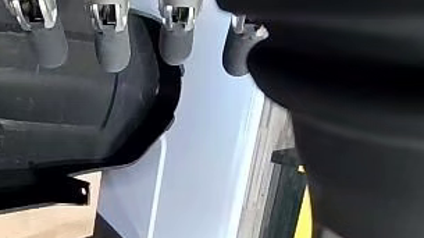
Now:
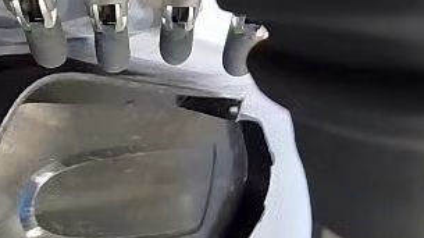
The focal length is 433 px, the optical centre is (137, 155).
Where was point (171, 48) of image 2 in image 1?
on the gripper
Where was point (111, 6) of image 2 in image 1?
on the gripper
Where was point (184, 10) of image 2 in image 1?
on the gripper
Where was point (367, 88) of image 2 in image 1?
on the gripper
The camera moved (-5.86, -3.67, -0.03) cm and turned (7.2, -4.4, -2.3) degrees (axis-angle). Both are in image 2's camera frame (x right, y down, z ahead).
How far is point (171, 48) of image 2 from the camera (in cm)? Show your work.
In image 1: it moves with the camera, so can't triangulate
Depth by eye ~ 18.6 cm
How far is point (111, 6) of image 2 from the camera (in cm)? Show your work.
In image 1: it moves with the camera, so can't triangulate
Depth by eye ~ 16.3 cm
